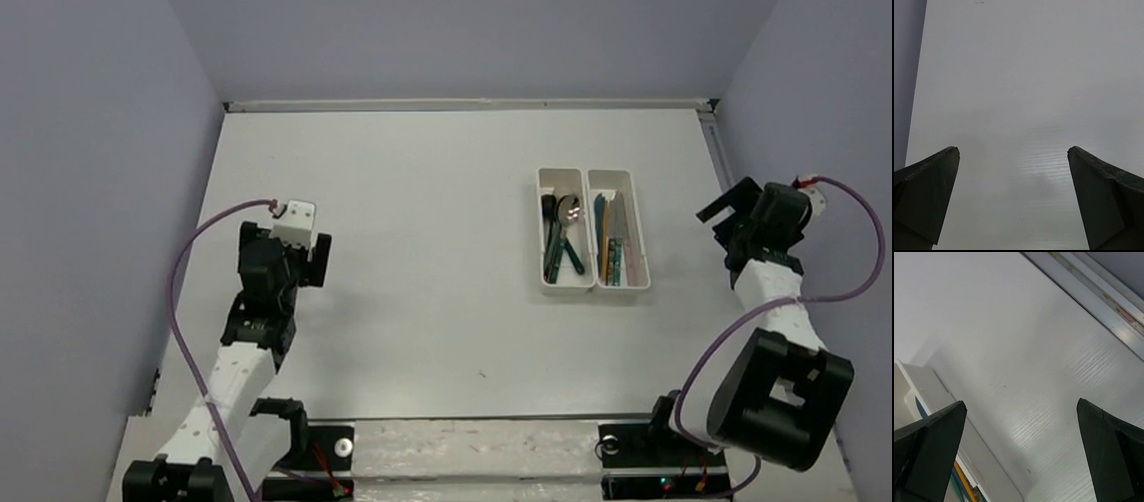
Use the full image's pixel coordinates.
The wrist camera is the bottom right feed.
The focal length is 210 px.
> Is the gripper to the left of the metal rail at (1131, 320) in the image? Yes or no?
Yes.
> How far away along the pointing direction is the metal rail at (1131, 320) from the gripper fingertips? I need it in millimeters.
119 mm.
